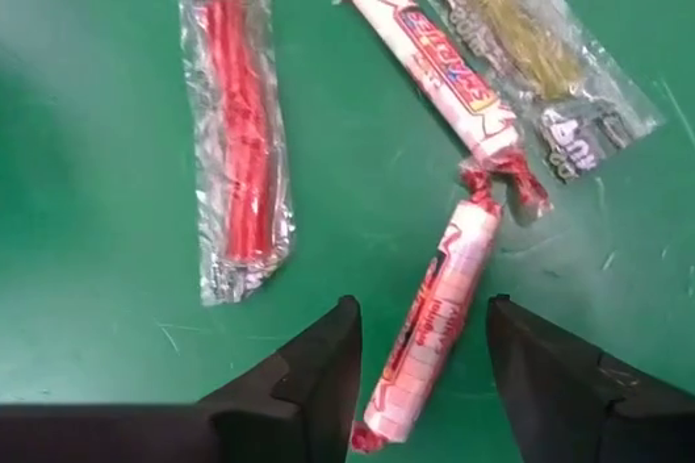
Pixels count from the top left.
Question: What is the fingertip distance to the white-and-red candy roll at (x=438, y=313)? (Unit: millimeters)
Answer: 6 mm

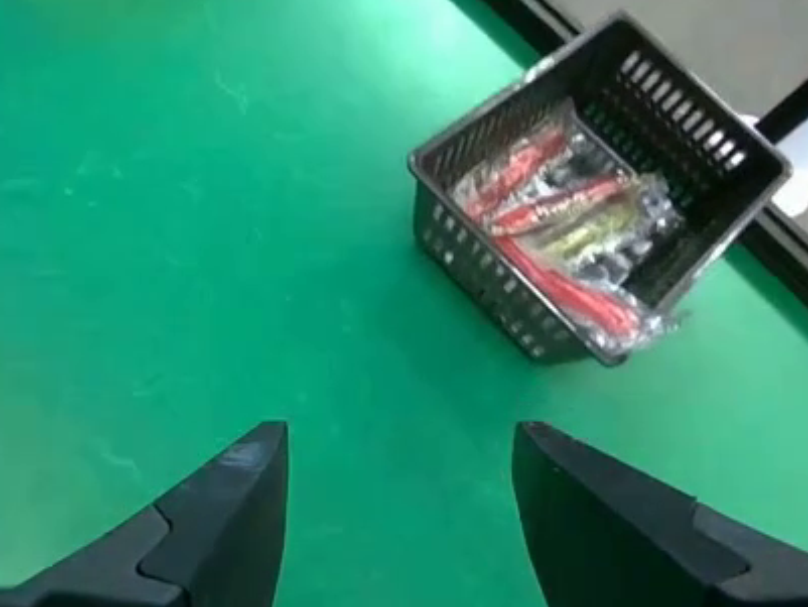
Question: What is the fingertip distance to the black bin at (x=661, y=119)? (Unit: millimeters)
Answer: 286 mm

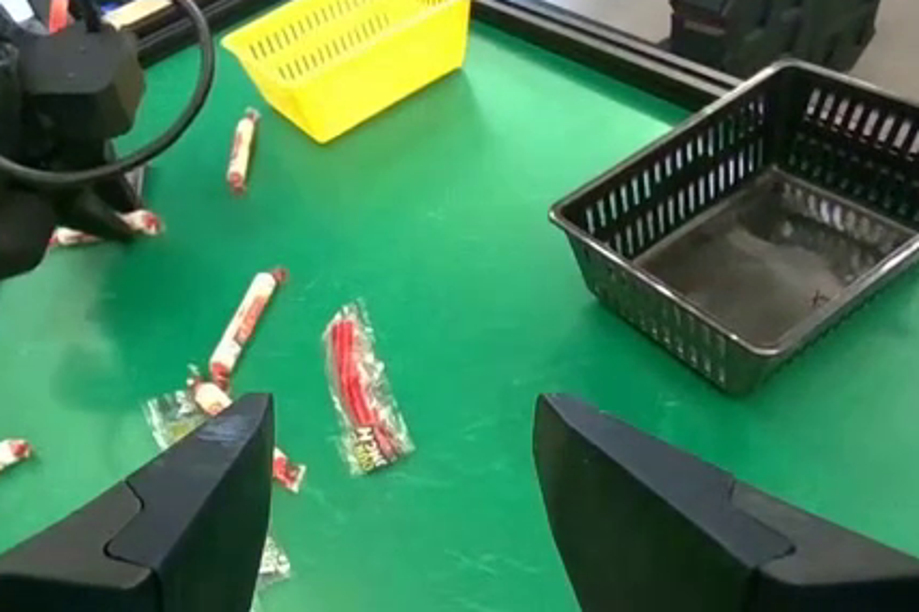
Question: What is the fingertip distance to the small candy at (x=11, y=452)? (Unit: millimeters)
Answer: 305 mm

